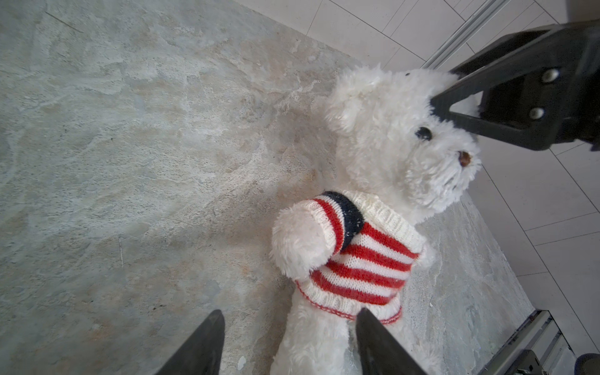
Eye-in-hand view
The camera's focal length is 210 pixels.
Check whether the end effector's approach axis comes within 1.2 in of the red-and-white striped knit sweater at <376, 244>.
no
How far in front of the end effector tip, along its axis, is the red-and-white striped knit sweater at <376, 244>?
For the fingertips to be even with the red-and-white striped knit sweater at <376, 244>, the arm must advance 7.5 cm.
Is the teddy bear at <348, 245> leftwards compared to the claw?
no
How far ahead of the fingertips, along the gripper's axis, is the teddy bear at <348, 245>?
The approach-axis offset between the TCP and the teddy bear at <348, 245> is 7.7 cm.
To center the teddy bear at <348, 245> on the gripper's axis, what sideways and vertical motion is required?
The in-plane displacement from the gripper axis to the teddy bear at <348, 245> amounts to 5.1 cm to the right and 2.2 cm down.
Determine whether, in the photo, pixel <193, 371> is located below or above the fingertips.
Pixel <193, 371> appears below the fingertips in the photo.
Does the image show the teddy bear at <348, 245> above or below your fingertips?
The teddy bear at <348, 245> appears above the fingertips in the image.
